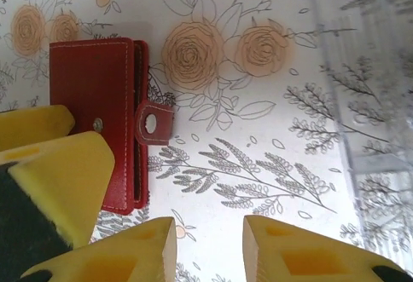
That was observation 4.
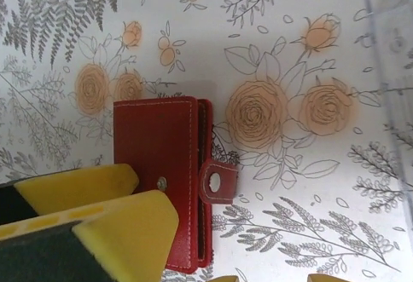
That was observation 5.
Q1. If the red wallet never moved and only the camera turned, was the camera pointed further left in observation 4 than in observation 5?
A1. no

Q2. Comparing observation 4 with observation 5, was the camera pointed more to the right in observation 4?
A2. yes

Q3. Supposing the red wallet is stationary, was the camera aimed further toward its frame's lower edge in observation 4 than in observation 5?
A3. yes

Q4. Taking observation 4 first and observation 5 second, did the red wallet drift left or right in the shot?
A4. right

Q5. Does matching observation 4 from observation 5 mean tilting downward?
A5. yes

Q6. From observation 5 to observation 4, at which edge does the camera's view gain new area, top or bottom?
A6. bottom

